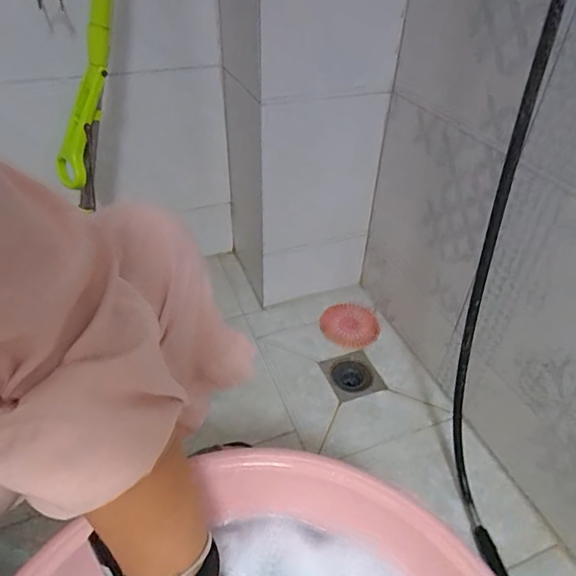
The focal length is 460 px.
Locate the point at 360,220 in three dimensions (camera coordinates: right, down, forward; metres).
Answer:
(0.162, -0.152, 1.019)

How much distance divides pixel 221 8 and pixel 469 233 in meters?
0.646

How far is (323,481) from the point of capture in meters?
0.477

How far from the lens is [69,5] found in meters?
0.780

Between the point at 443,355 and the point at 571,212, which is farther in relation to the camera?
the point at 443,355

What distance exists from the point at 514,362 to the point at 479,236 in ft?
0.660

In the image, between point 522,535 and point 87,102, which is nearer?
point 522,535

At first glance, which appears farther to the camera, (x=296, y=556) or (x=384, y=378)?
(x=384, y=378)

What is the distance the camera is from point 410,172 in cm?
87.4

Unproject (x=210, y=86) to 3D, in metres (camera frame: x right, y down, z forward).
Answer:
(-0.164, -0.428, 0.964)

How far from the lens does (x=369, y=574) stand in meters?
0.471

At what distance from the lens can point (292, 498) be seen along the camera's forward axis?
0.496m

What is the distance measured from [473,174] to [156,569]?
65.0 centimetres

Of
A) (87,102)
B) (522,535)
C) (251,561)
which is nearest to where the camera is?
(251,561)

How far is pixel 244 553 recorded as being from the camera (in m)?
0.479

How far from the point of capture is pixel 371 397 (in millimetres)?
872

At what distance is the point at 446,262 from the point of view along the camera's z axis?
81.3 cm

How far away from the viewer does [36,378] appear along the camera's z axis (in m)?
0.236

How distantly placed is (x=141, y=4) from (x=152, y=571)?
3.282ft

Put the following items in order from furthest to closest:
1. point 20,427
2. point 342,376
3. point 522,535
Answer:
1. point 342,376
2. point 522,535
3. point 20,427

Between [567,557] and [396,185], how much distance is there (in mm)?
681

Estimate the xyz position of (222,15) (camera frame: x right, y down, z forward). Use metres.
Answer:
(-0.130, -0.537, 0.897)

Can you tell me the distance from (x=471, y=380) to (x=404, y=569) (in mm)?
399
